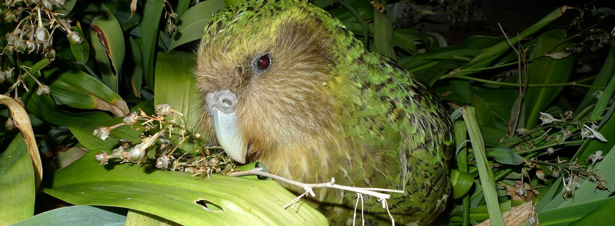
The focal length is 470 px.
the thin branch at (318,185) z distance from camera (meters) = 0.274
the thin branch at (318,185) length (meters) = 0.100
